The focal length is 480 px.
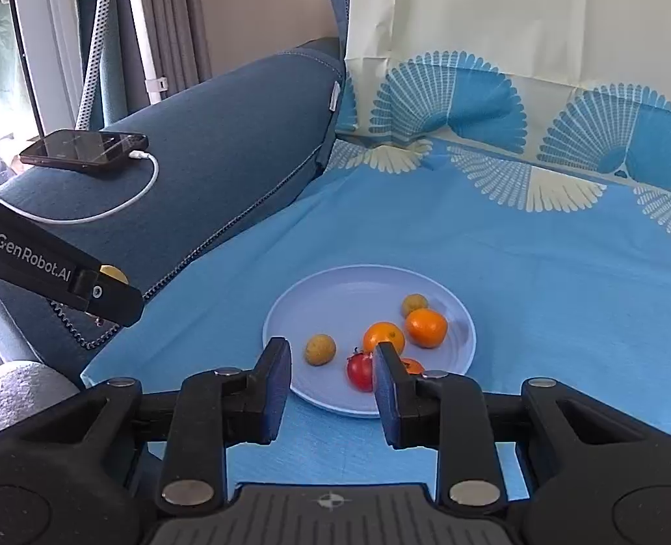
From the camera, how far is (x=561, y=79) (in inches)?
25.09

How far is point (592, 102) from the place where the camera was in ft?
2.068

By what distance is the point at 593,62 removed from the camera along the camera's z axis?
23.82 inches

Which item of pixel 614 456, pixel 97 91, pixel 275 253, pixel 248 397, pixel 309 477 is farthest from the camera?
pixel 97 91

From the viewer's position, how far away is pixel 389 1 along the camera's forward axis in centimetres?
69.5

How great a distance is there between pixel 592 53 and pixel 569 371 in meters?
0.484

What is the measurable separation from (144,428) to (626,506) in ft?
0.277

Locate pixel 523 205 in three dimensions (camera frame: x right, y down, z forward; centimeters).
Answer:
(26.2, -9.0, 64.2)

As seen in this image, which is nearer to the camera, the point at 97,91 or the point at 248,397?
the point at 248,397

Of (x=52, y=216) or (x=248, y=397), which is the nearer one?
(x=248, y=397)

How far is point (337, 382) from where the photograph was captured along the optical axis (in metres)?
0.420

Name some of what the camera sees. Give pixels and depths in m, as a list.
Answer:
- pale blue plate (313, 306): 0.492 m

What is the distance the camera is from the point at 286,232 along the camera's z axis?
60.5 centimetres

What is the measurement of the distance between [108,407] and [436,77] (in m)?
0.736

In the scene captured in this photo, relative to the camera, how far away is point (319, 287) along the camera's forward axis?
0.508 meters

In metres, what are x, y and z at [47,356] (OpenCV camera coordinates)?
(-0.254, 0.078, 0.374)

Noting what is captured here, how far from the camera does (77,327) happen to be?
0.389m

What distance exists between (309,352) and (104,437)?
0.364 metres
